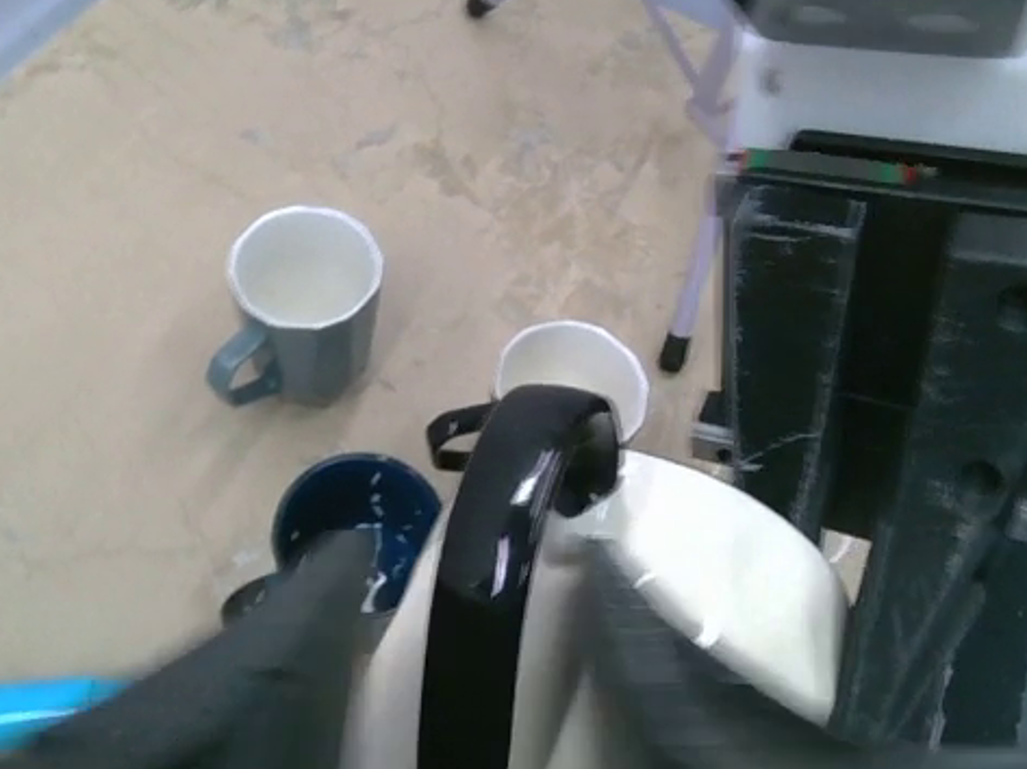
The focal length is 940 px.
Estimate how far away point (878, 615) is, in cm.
16.6
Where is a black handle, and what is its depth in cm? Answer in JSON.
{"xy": [543, 459], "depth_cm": 13.3}
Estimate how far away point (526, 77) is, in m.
0.77
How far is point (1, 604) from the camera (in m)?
0.51
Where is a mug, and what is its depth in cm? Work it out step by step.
Position in the image: (307, 250)
Edges: (283, 398), (313, 207)
Size in pixels = √((313 - 283)² + (398 - 207)²) = 193 px
True size ≈ 11.4 cm
Distance from the camera = focal length · true size / size in pixels = 940 · 11.4 / 193 = 55.5 cm
